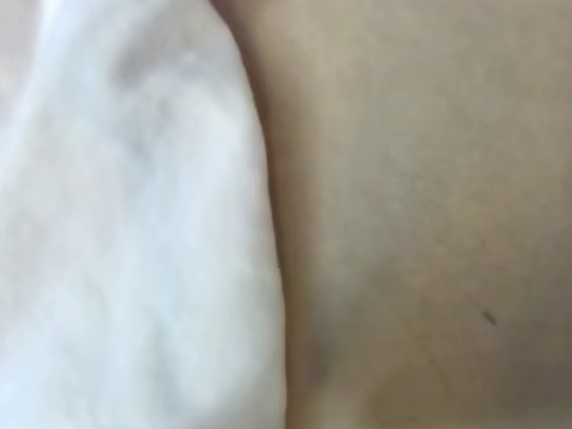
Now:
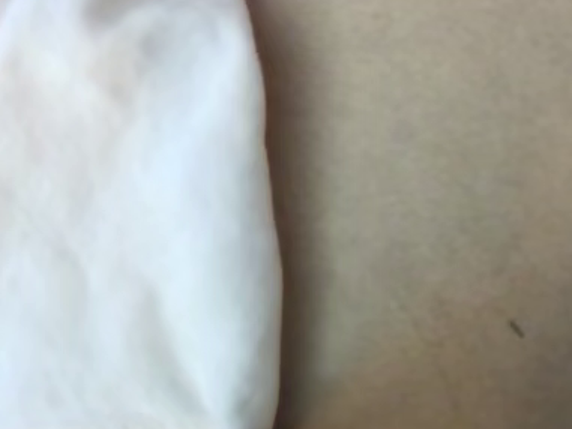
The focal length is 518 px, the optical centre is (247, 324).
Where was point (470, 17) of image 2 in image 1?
[434, 60]
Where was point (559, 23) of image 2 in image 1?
[509, 58]
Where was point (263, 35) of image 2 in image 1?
[259, 86]
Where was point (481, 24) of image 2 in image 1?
[443, 66]
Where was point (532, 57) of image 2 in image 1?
[487, 90]
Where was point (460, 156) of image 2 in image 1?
[432, 180]
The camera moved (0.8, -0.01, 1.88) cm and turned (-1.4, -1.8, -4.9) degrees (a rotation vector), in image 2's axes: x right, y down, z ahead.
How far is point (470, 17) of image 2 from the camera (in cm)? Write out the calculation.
Match in image 1: (434, 60)
Lens distortion: too large to triangulate
Depth by eye: about 7.7 cm
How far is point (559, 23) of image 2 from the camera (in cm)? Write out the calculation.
Match in image 1: (509, 58)
Lens distortion: too large to triangulate
Depth by eye: about 7.1 cm
